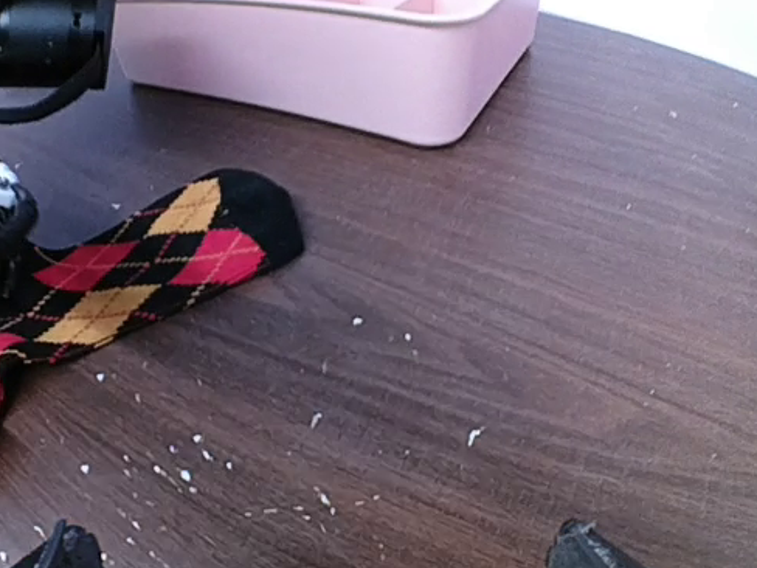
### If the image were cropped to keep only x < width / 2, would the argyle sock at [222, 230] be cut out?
no

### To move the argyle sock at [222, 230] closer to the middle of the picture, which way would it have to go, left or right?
right

